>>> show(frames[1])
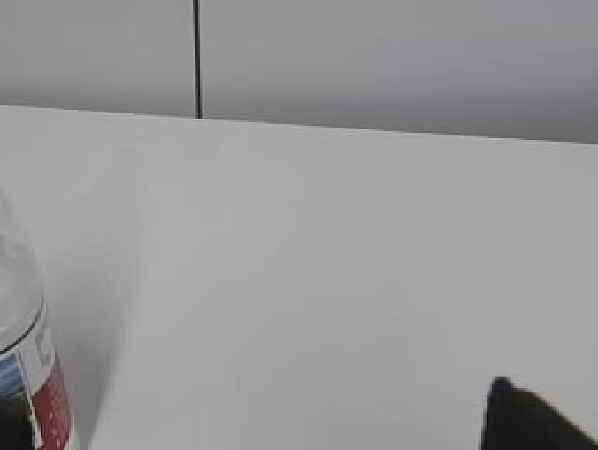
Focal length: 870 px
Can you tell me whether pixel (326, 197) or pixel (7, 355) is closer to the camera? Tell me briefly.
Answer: Depth-wise, of pixel (326, 197) and pixel (7, 355), the nearer is pixel (7, 355).
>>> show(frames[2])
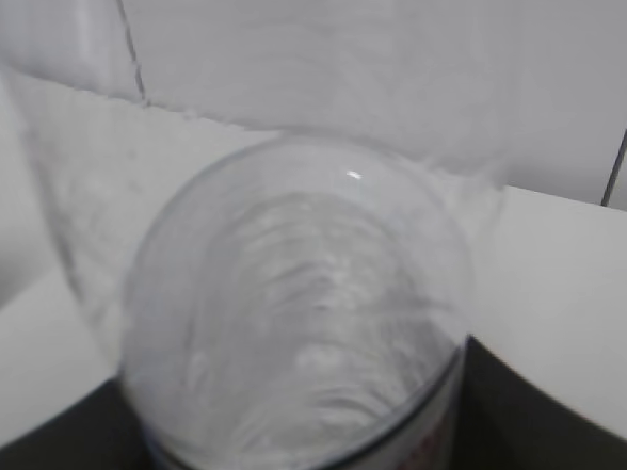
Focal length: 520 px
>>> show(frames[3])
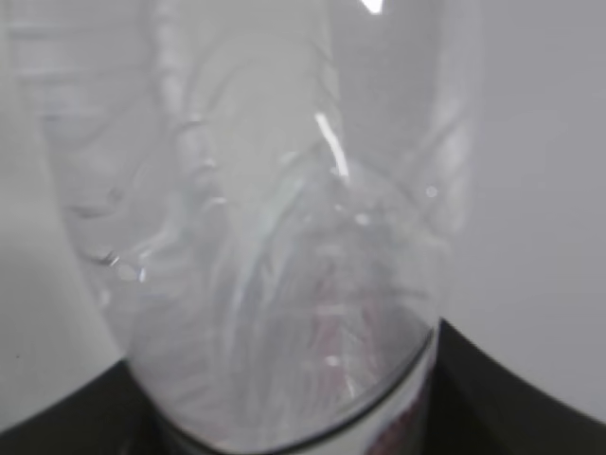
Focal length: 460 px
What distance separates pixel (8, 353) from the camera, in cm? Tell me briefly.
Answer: Pixel (8, 353) is at a depth of 20 centimetres.
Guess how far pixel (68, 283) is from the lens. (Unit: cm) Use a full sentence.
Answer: From the viewpoint of this photo, pixel (68, 283) is 23 centimetres away.
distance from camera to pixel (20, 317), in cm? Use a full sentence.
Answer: From the viewpoint of this photo, pixel (20, 317) is 20 centimetres away.
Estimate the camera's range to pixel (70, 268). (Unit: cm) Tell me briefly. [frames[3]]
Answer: The camera sees pixel (70, 268) at a depth of 23 centimetres.
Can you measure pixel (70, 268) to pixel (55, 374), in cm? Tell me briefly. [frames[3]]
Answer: distance from pixel (70, 268) to pixel (55, 374) is roughly 5 centimetres
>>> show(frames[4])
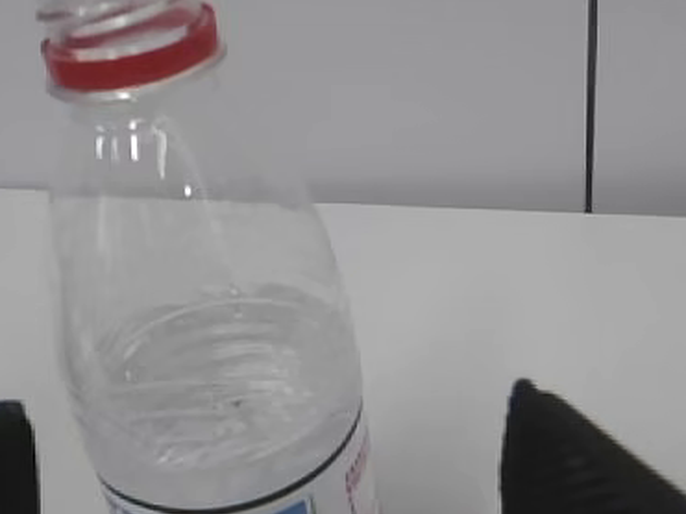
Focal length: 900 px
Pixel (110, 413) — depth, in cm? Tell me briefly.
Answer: By my estimate, pixel (110, 413) is 18 centimetres from the camera.
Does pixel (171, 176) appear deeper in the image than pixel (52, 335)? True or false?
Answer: false
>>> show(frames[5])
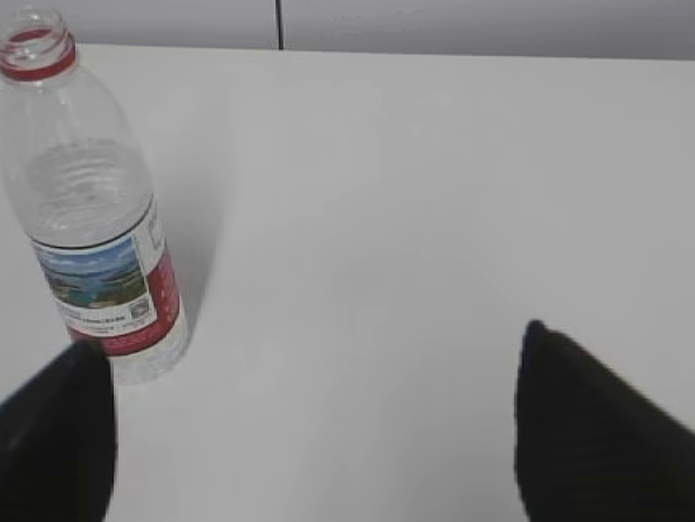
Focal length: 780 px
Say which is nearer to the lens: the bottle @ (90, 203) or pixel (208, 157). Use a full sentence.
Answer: Between the bottle @ (90, 203) and pixel (208, 157), the one more in the foreground is the bottle @ (90, 203).
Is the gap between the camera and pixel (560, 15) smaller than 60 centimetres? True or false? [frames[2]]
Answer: true
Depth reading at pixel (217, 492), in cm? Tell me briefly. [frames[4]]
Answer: Pixel (217, 492) is at a depth of 18 centimetres.
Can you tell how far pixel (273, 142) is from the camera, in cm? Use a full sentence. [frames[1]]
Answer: The estimated depth of pixel (273, 142) from the camera is 64 centimetres.
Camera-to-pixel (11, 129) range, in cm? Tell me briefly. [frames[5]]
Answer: Pixel (11, 129) sits 32 centimetres from the camera.
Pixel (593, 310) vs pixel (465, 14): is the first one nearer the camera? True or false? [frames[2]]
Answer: true
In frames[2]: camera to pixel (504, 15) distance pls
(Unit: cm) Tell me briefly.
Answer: By my estimate, pixel (504, 15) is 32 centimetres from the camera.
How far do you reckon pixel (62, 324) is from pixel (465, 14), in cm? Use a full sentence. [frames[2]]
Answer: The segment joining pixel (62, 324) and pixel (465, 14) has a length of 30 centimetres.
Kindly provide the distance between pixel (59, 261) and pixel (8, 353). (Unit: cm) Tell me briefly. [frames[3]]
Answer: The 3D distance between pixel (59, 261) and pixel (8, 353) comes to 5 centimetres.
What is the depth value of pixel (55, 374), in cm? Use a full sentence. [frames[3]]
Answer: From where the picture was taken, pixel (55, 374) is about 22 centimetres away.
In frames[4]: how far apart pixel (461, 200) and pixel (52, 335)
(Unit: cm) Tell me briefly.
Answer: The straight-line distance between pixel (461, 200) and pixel (52, 335) is 24 centimetres.
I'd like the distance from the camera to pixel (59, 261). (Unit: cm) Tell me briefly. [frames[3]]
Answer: The camera's distance to pixel (59, 261) comes out to 22 centimetres.
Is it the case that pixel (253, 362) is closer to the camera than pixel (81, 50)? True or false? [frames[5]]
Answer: true
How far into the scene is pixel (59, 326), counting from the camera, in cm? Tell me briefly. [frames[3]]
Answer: Along the camera's viewing axis, pixel (59, 326) is 22 centimetres out.
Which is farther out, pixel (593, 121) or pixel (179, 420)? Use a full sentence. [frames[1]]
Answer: Of pixel (593, 121) and pixel (179, 420), the one farther from the camera is pixel (593, 121).
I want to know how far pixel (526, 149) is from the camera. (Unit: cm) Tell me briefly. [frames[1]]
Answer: Pixel (526, 149) is at a depth of 65 centimetres.
